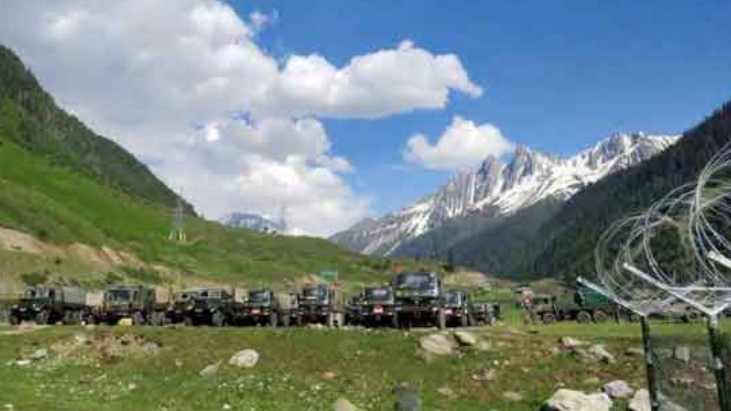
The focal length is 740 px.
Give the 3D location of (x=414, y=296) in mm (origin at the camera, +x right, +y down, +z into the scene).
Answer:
(2705, 5079, 41142)

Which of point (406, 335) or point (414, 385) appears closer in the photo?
point (414, 385)

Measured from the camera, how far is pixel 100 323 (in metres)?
50.9

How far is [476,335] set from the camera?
101 feet

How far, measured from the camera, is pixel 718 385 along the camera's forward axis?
424 inches

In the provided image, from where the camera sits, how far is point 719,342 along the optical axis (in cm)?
1072

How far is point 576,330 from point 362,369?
57.1 feet

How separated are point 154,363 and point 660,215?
75.7 ft

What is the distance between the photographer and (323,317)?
47.7 m

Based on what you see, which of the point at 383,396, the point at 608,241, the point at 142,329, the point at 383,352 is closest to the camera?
the point at 608,241

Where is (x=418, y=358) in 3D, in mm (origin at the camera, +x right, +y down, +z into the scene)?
(2052, 5980, 28843)

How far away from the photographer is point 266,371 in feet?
93.4

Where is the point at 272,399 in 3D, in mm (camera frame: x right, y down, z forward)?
(-3124, 6493, 24705)

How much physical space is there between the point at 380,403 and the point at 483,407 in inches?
133

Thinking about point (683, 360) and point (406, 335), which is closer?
point (683, 360)

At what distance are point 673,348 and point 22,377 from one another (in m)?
23.5

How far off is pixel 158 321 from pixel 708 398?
4146 cm

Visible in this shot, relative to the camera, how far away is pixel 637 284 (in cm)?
2410

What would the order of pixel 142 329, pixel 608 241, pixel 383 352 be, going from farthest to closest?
pixel 142 329, pixel 383 352, pixel 608 241

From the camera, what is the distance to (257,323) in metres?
47.2

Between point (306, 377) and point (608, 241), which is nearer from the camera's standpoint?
point (608, 241)

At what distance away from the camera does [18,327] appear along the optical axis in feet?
131

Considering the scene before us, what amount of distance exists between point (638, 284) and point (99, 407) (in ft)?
56.0
